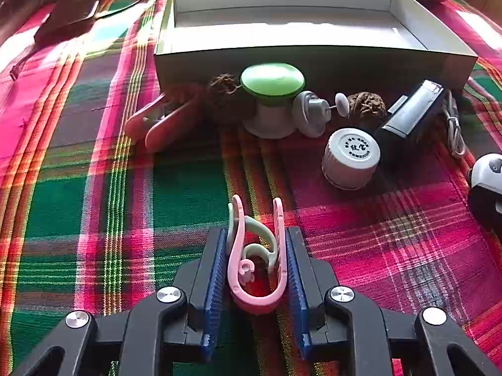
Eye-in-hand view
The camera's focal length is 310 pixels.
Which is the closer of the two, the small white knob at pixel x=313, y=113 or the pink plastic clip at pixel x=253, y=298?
the pink plastic clip

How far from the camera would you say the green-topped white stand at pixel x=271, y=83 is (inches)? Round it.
approximately 6 inches

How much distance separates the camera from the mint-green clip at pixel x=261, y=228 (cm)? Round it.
approximately 12 centimeters

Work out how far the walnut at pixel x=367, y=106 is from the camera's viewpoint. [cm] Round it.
approximately 15 centimeters

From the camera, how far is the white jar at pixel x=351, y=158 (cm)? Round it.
approximately 14 centimeters

